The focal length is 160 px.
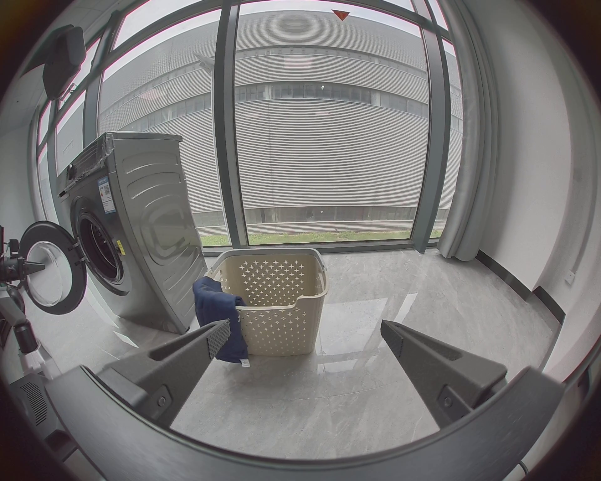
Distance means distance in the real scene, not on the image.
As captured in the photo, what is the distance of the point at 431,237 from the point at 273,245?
1432 mm

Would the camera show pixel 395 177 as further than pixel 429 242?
No

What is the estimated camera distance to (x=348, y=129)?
2.991ft

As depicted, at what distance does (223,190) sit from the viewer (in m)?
0.913

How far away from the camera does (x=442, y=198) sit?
109.2 centimetres

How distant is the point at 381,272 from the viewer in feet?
3.318

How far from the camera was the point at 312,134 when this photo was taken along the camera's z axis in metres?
0.920

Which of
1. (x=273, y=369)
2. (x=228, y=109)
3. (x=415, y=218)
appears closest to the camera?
(x=273, y=369)

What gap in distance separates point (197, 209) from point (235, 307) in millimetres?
1027

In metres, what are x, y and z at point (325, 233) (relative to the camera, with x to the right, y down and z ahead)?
(0.186, -0.051, 1.264)

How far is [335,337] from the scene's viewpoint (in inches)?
24.44

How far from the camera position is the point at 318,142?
0.946 meters

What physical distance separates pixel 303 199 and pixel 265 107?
2.138 feet

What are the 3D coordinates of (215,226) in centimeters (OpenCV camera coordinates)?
(-66.5, -9.9, 116.3)

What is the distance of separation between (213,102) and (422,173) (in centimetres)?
153.8

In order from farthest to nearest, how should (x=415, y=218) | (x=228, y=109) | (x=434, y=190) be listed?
(x=415, y=218) > (x=434, y=190) > (x=228, y=109)

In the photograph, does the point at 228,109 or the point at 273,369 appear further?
the point at 228,109

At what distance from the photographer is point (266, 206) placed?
44.36 inches

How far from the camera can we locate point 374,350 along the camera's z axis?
21.59 inches

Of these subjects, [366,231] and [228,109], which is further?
[366,231]

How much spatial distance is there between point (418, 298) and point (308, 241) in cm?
86.2

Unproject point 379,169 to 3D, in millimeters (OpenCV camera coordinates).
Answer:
(562, -509, 1049)

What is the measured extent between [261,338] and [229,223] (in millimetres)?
761
